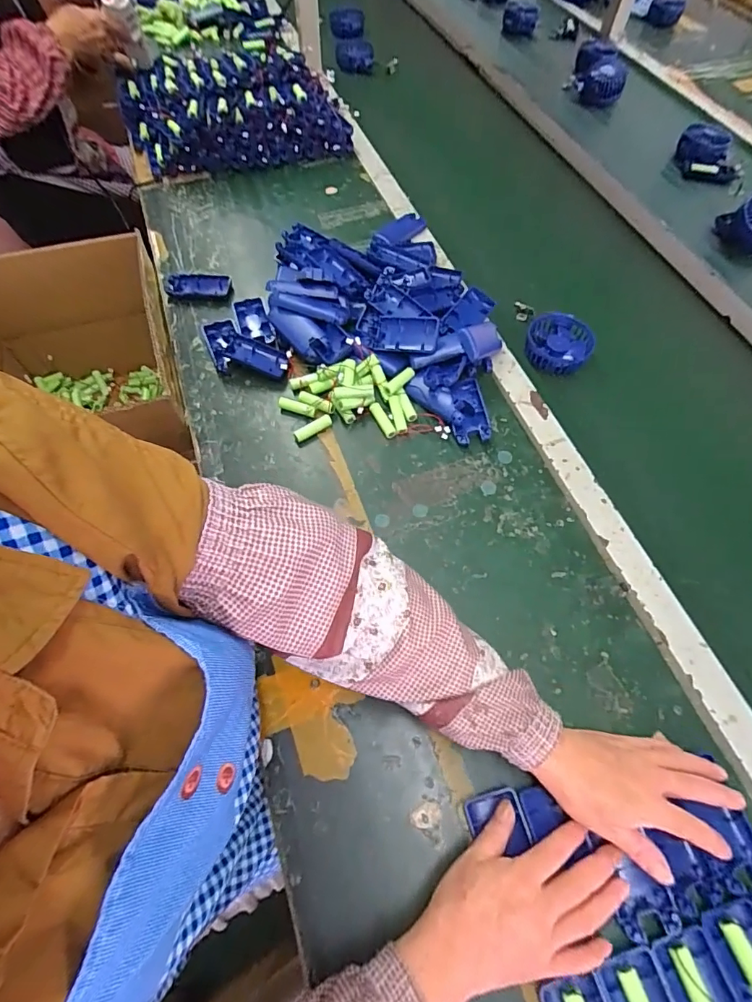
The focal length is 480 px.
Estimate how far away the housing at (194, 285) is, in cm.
71.9
